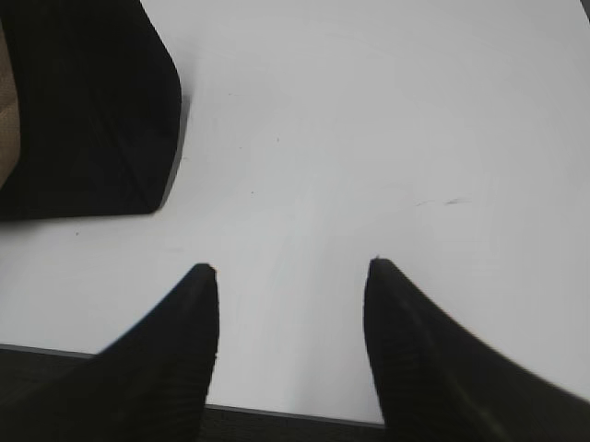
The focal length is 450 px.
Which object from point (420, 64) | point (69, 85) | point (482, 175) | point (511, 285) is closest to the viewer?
point (69, 85)

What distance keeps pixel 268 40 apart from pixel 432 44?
182mm

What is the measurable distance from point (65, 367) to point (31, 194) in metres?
0.136

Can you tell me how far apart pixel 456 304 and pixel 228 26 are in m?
0.395

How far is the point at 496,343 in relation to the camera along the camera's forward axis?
1.054 ft

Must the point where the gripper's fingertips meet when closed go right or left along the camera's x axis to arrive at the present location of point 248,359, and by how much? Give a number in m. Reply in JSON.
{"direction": "left", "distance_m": 0.033}

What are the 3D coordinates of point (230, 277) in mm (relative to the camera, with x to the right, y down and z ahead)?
(-53, 58, 355)

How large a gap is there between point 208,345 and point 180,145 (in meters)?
0.350

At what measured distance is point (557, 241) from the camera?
363 millimetres

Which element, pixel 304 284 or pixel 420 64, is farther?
pixel 420 64

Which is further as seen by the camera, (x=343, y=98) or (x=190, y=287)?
(x=343, y=98)

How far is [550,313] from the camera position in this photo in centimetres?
33.2

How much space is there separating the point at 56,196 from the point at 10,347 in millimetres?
116

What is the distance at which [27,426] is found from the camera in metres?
0.056

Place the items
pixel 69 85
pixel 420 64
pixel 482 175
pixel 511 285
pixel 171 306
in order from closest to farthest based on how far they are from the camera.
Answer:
pixel 171 306 → pixel 69 85 → pixel 511 285 → pixel 482 175 → pixel 420 64

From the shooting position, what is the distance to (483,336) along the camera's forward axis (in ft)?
1.063

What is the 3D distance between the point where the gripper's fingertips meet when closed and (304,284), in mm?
232

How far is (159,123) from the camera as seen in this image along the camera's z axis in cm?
38.7

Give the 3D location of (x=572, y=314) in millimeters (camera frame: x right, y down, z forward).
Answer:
(199, 80, 331)

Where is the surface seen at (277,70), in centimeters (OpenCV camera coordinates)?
(-2.1, -14.4, 48.6)

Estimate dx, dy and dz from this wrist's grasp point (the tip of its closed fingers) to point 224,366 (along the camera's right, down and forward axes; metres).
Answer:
(-0.050, 0.089, 0.197)

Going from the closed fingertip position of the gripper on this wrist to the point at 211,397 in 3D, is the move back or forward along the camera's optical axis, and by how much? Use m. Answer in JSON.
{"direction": "forward", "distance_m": 0.187}

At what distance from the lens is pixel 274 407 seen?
303 mm

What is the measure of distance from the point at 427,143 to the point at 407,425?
365 millimetres

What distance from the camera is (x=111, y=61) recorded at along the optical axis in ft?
1.043

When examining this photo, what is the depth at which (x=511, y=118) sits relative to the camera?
0.437 meters
